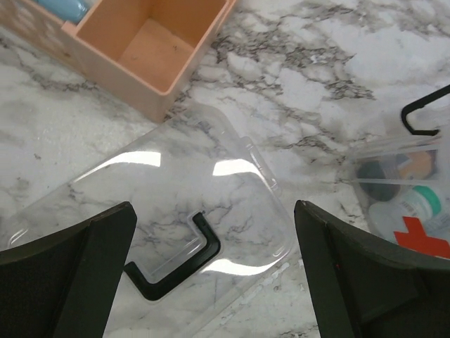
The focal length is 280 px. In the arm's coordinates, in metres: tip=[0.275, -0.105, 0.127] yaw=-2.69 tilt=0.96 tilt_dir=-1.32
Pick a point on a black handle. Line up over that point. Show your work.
Black handle: at (184, 270)
Going straight down, the gripper lands at: (185, 198)
Offset right in the image ≈ -0.004 m
Offset up in the image ≈ -0.060 m
Image right, in the arm's axes = (cos(yaw), sin(yaw)) = (cos(-2.69), sin(-2.69)) = (-0.900, -0.436)
Image up, in the arm's axes = (-sin(yaw), cos(yaw)) = (0.436, -0.900)
Move = offset right · image right + offset up · image up = -0.004 · (-0.900, -0.436) + (-0.060) · (0.436, -0.900) = (-0.023, 0.056) m
Goal = tip + move = (0.275, -0.105) + (-0.023, 0.056) = (0.252, -0.049) m
Distance to move = √((-0.023)² + 0.056²) = 0.061 m
Already lined up (within 0.02 m)? 0.061 ≥ 0.02, so no
